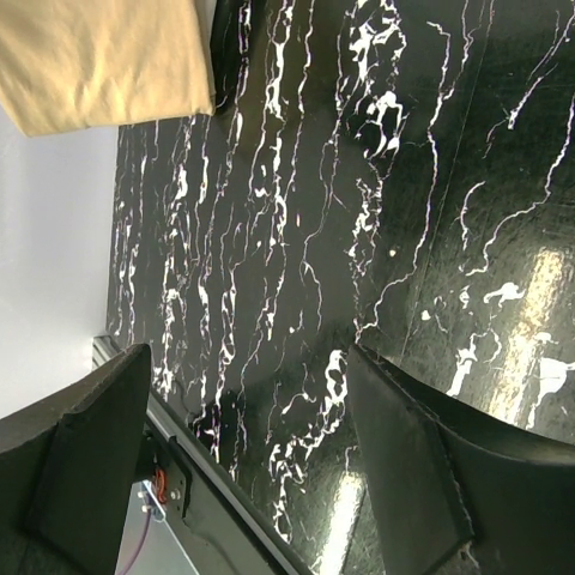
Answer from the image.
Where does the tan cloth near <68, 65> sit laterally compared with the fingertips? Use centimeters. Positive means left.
17.8

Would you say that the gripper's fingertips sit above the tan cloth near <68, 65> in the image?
no

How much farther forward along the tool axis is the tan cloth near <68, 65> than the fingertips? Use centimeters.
38.6

